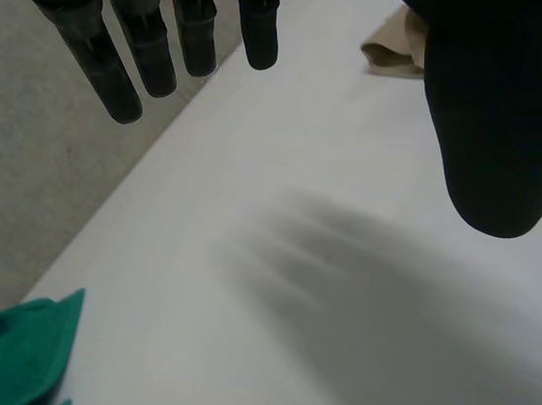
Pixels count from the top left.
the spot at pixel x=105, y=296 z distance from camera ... 424 millimetres
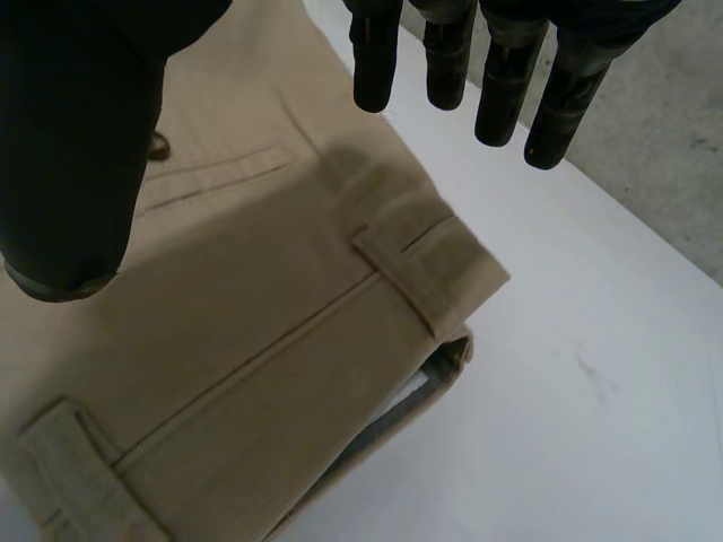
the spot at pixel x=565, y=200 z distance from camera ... 486 millimetres
